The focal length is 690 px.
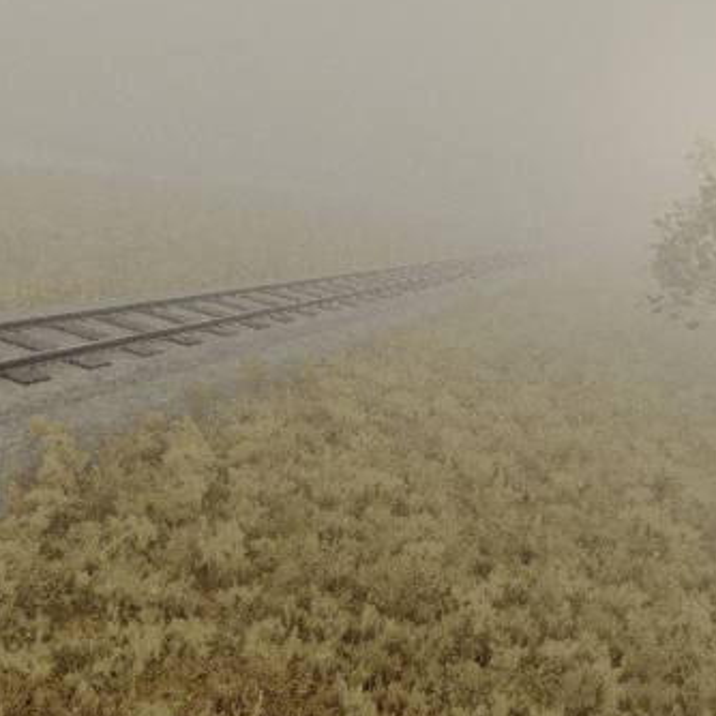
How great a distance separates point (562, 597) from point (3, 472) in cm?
636

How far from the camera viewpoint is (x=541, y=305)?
1004 inches

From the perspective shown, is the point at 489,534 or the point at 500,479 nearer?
the point at 489,534

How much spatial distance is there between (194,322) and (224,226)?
20.0 meters

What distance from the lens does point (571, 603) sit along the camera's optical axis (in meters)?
7.94

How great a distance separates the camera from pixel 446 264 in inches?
1217

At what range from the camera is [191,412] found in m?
10.9

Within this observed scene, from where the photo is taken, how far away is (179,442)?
31.8 ft

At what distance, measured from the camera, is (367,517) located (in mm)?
8675

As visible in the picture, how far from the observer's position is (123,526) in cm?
768

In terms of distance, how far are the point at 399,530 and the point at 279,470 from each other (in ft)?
6.19

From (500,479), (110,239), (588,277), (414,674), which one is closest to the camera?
(414,674)

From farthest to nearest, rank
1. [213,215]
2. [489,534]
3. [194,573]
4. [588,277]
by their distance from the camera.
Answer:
[588,277] → [213,215] → [489,534] → [194,573]

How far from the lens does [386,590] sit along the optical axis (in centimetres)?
721

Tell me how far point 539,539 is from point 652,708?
253 centimetres

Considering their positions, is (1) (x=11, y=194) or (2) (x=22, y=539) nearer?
(2) (x=22, y=539)

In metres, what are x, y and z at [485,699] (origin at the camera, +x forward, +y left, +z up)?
(5.95, -1.15, -3.00)

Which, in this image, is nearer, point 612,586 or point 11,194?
point 612,586

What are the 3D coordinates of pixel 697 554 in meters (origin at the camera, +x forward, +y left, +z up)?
(8.84, -4.69, -2.72)

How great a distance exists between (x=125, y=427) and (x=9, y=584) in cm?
362
